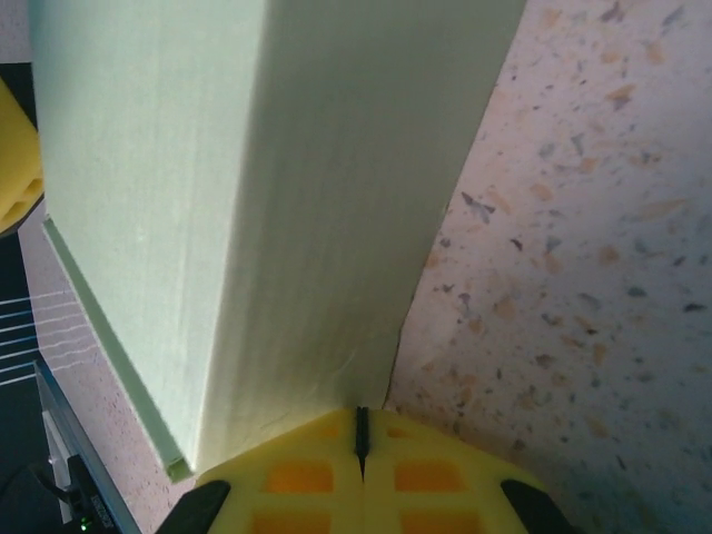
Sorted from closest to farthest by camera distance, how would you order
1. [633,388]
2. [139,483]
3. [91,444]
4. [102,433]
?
[633,388]
[139,483]
[102,433]
[91,444]

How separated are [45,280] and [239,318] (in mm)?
443

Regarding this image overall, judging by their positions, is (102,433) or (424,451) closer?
(424,451)

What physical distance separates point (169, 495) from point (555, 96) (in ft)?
0.848

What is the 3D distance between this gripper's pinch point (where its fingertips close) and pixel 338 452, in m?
0.023

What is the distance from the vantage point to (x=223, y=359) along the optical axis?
68 millimetres

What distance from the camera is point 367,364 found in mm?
88

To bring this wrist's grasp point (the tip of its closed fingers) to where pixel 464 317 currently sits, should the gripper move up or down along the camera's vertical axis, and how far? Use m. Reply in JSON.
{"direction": "up", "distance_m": 0.026}

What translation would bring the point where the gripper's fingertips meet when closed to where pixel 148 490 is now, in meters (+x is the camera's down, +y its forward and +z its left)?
(0.098, 0.168, 0.128)

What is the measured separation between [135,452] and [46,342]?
299mm

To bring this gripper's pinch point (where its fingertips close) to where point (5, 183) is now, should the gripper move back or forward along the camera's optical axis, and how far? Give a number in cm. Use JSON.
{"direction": "forward", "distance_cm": 4.7}

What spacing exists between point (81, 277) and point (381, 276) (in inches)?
3.46

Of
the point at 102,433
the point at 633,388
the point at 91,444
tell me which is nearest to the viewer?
the point at 633,388

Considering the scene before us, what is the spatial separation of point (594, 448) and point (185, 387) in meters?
0.067

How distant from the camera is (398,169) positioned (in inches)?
2.62

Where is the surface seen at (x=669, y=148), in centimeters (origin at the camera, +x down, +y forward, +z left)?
(-1.5, 5.3, -3.8)

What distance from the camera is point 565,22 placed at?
0.191 ft

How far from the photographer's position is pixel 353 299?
0.076 metres

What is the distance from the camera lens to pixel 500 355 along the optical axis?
0.244 ft

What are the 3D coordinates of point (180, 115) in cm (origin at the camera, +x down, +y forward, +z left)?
(-2.2, 6.2, 2.5)

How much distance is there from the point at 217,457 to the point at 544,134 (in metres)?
0.077

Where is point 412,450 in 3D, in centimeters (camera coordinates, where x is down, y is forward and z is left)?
(3.0, 7.2, -0.9)

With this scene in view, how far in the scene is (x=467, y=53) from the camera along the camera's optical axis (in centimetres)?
6.2

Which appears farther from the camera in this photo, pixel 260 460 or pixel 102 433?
pixel 102 433

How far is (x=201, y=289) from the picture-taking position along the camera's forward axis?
6.6 centimetres

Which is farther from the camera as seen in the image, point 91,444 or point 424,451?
point 91,444

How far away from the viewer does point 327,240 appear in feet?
0.217
